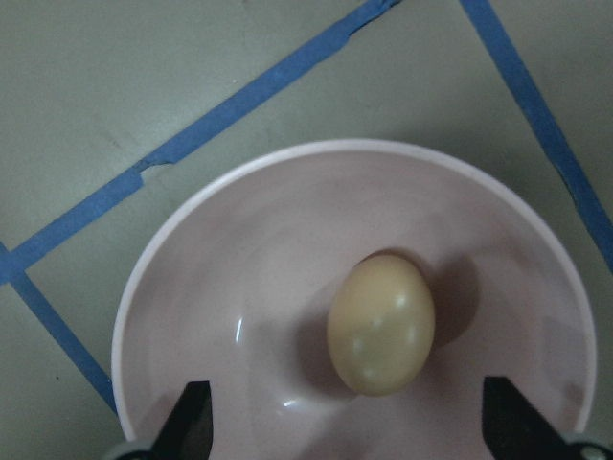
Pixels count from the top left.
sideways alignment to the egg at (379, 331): right 1.4cm
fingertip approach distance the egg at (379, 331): 1.2cm
